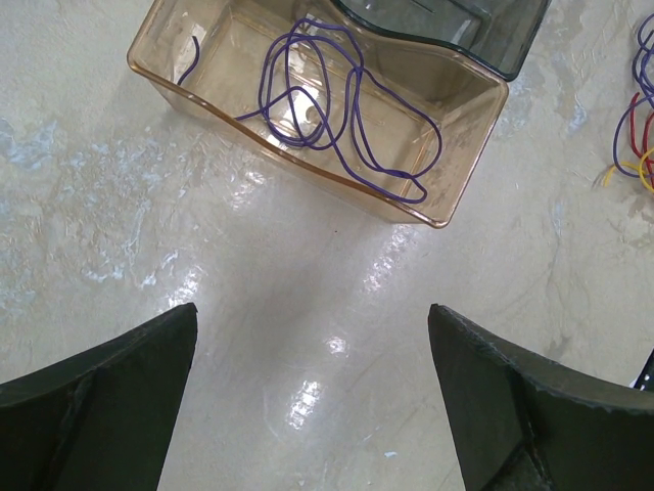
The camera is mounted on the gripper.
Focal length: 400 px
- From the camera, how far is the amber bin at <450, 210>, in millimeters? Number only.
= 190
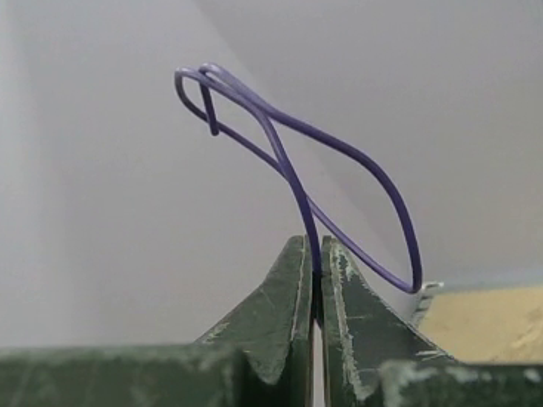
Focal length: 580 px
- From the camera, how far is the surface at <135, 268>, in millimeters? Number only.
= 812
